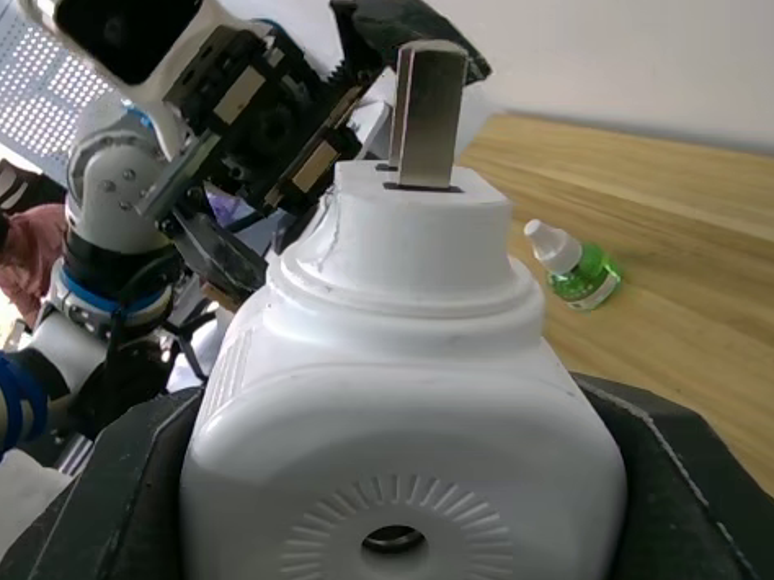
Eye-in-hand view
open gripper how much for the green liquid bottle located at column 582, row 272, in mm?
35 millimetres.

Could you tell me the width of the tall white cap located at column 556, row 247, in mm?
26 millimetres.

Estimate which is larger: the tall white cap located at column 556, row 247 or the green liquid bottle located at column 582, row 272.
The green liquid bottle.

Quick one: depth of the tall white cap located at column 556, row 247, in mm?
426 millimetres.

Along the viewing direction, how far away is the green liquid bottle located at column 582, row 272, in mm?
431 millimetres.

